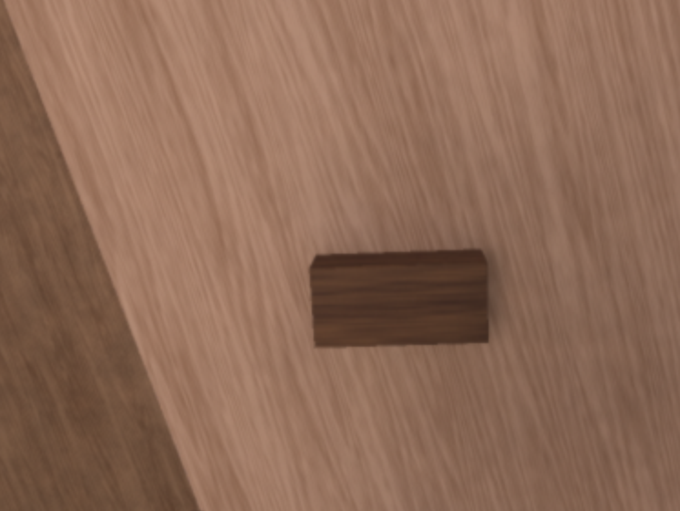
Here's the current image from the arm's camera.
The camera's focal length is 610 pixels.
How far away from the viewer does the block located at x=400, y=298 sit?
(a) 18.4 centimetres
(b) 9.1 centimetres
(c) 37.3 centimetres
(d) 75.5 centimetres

c

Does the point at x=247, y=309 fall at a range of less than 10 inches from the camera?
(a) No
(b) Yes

a

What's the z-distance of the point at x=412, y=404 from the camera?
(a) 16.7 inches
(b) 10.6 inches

a

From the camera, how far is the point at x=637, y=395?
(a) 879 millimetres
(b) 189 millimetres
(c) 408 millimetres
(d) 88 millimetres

c

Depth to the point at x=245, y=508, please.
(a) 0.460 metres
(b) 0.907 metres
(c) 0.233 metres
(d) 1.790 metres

a

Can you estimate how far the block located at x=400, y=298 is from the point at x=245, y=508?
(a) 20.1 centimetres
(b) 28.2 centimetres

a

